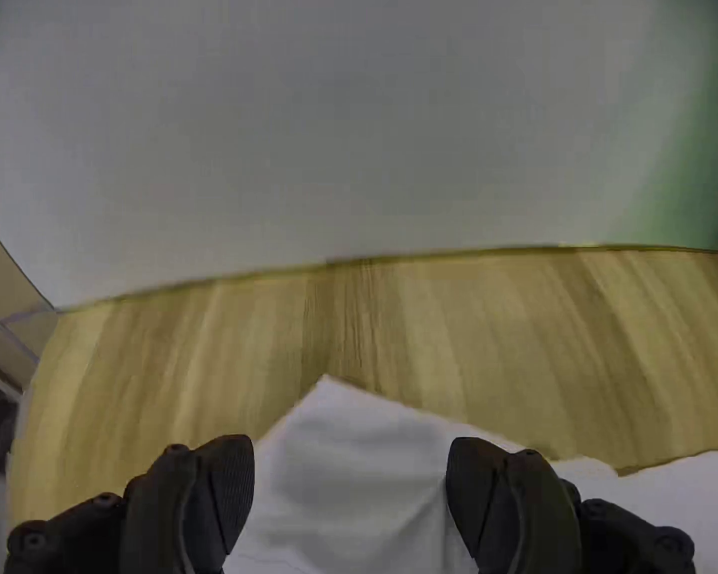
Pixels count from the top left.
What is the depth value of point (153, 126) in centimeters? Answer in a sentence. Its depth is about 13.3 centimetres.
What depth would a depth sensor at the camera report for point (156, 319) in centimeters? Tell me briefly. 20.9 centimetres.
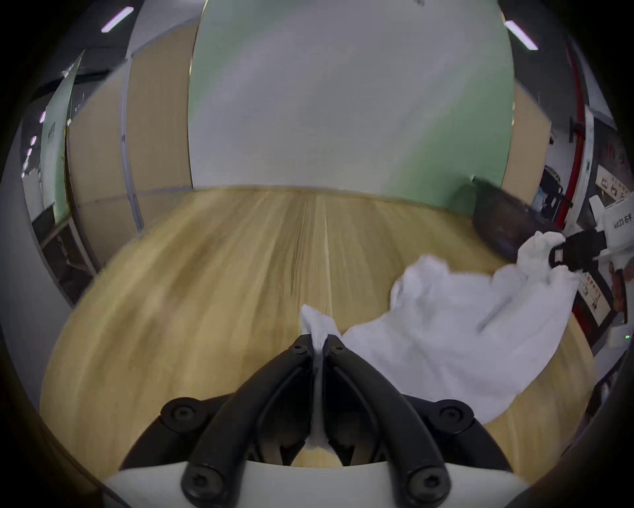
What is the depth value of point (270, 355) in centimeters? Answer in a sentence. Its depth is about 16.4 centimetres.
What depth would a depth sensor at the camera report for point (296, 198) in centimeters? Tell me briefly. 49.2 centimetres.
